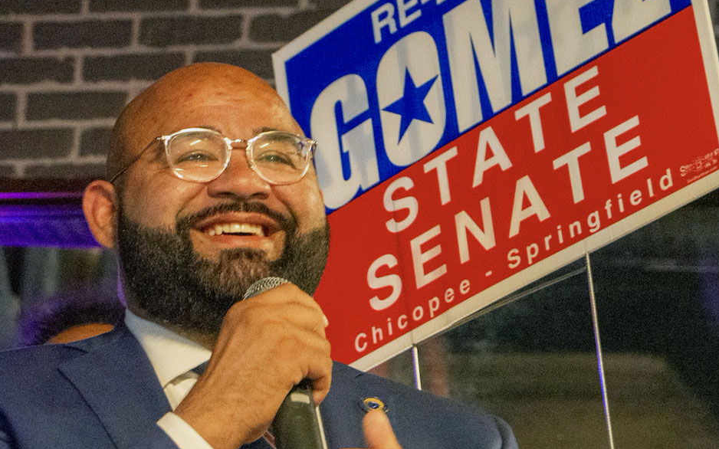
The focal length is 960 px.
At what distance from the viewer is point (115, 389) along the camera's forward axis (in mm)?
1260

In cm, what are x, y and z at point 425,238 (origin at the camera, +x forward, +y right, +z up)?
(204, 14, -3)

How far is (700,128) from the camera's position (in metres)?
1.91

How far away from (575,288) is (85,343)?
1478mm

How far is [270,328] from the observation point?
3.40 ft

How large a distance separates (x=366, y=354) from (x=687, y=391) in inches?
35.3

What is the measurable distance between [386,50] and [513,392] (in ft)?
3.06

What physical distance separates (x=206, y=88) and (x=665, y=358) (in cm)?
145

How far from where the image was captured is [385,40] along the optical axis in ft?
7.04

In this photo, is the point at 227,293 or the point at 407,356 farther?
the point at 407,356

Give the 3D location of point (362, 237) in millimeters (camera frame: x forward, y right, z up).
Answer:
(2087, 7, -28)

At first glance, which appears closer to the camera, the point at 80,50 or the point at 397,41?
the point at 397,41

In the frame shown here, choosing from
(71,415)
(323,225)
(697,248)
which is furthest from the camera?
(697,248)

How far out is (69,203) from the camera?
2.75 metres

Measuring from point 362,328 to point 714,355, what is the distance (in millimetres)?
970

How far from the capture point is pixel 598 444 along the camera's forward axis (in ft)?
7.72

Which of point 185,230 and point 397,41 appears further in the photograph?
point 397,41

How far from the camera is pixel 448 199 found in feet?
6.69

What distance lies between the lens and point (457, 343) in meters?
2.48

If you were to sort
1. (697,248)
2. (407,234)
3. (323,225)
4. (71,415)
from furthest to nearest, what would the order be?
(697,248) > (407,234) > (323,225) > (71,415)

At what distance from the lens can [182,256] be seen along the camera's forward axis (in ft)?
4.52

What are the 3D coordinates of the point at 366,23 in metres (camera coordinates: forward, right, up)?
(2.17, 0.01, 0.45)

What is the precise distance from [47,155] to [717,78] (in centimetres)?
189
